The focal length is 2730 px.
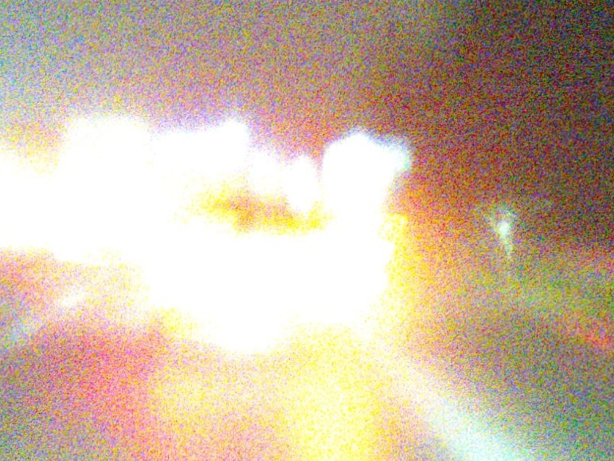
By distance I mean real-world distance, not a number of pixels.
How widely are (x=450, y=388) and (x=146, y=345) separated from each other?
3.02 meters

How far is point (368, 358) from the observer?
2261 centimetres

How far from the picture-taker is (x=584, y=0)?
105 feet

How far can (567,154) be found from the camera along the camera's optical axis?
32420mm

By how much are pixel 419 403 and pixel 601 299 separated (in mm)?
12382

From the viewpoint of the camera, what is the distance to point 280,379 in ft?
73.9

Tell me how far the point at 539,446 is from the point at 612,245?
1642cm

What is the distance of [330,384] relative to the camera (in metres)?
22.7

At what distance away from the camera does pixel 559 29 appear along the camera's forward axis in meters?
32.1

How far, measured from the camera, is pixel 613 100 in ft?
106

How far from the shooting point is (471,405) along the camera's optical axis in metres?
19.6

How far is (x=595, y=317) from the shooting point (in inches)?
1271

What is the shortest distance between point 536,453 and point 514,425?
72.3 inches

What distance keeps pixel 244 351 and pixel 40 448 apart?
6506 mm

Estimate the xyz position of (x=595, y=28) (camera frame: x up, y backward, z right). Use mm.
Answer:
(2360, -32235, 3400)

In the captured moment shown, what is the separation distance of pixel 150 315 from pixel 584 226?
10.8m

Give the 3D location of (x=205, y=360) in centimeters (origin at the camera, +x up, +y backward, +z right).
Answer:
(-107, -2253, -84)

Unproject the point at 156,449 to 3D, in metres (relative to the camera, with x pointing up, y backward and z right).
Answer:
(-1.31, -16.46, -0.91)
